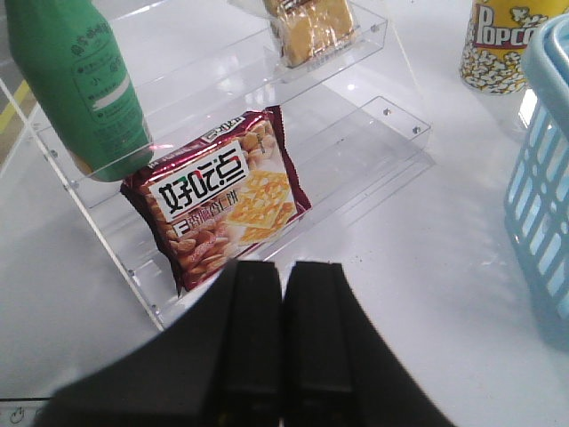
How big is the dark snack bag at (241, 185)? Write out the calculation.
True span: about 13.4 cm
Edges: (154, 235), (289, 158)
Apparent span = sqrt((289 - 154)^2 + (235 - 158)^2) = 155 px
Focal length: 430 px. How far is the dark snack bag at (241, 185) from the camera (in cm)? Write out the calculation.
Depth = focal length * true span / apparent span = 430 * 13.4 / 155 = 37.2 cm
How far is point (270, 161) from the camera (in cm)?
37.9
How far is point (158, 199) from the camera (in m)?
0.330
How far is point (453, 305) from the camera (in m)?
0.382
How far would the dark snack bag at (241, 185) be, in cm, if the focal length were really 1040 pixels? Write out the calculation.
Depth = focal length * true span / apparent span = 1040 * 13.4 / 155 = 89.9 cm
